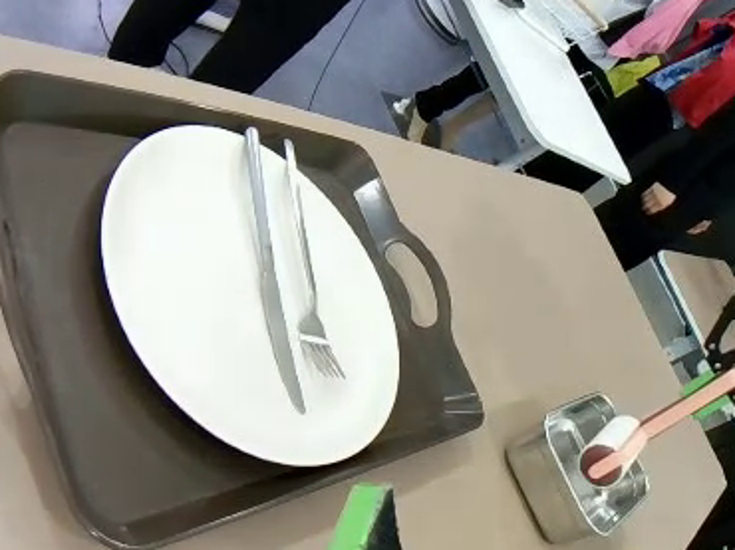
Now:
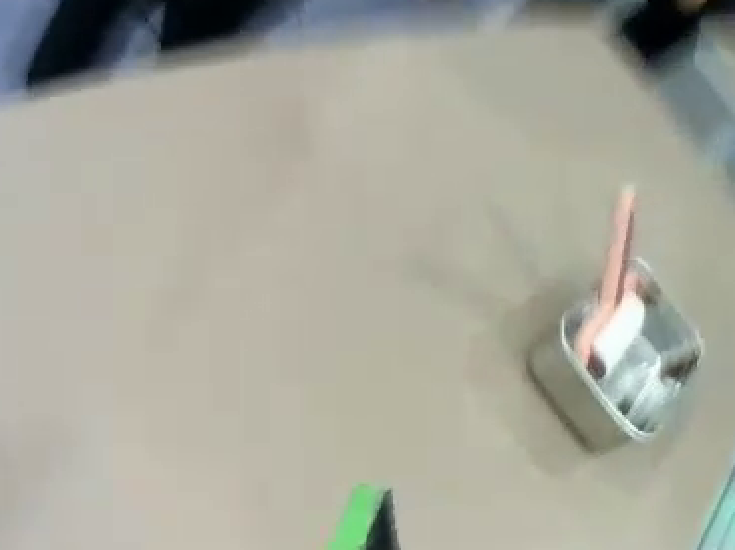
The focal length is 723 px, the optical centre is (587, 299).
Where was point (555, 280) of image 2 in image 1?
[533, 395]
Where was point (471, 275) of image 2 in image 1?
[471, 364]
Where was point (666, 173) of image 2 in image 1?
[627, 348]
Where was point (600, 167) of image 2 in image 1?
[577, 323]
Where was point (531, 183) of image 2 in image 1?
[524, 313]
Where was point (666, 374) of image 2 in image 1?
[612, 503]
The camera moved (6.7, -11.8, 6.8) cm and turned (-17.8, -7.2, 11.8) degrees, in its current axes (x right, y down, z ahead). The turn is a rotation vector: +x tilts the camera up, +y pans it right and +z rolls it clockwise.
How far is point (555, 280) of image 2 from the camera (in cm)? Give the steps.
In image 1: (533, 395)
Lens distortion: small
With the camera's turn undone = (533, 395) rotated by (17.8, 7.2, -11.8) degrees = (622, 169)
Shift in y = 169 - 280 = -111 px
Pixels from centre = 169 - 299 = -130 px
Depth = (focal length × move down - pixels from centre × move ahead) / shift = (723 × (-11.8) - (-130) × 6.8) / (-111) = (-8531.4 - (-884)) / (-111) = -7647.4 / (-111) = 68.9 cm
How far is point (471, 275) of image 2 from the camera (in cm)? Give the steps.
In image 1: (471, 364)
Lens distortion: small
With the camera's turn undone = (471, 364) rotated by (17.8, 7.2, -11.8) degrees = (554, 152)
Shift in y = 152 - 275 = -123 px
Pixels from centre = 152 - 299 = -147 px
Depth = (focal length × move down - pixels from centre × move ahead) / shift = (723 × (-11.8) - (-147) × 6.8) / (-123) = (-8531.4 - (-999.6)) / (-123) = -7531.8 / (-123) = 61.2 cm
